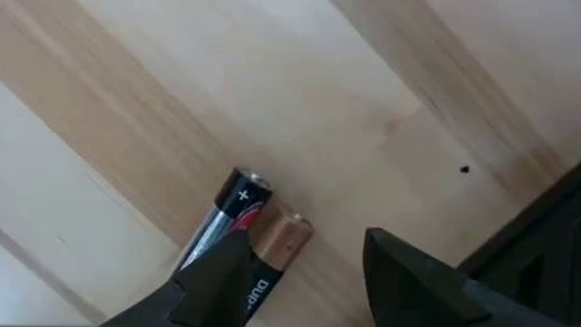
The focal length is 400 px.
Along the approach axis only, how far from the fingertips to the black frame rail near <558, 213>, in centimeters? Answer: 1.2 cm
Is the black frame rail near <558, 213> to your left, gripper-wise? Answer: no
